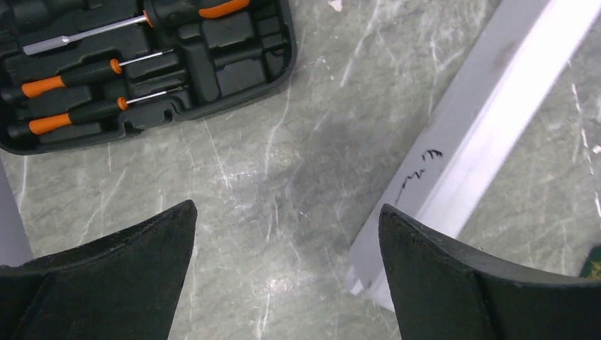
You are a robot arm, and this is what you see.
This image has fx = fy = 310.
The white power strip at (489, 124) — how far ahead of the fingertips along the approach axis? (Unit: centimetres) Leave out the unit.
=> 6.1
Still short of the black tool case at (212, 71) after the jaws advance 33 centimeters straight ahead? (Y/N)
=> N
Estimate the left/right move needed to align the gripper with the white power strip at (489, 124). (Unit: centimetres) Leave out the unit. Count right as positive.
=> +12.2
sideways move needed to align with the black tool case at (212, 71)? (Unit: centimetres) Leave out the unit. Use signs: + is right.
=> -6.6
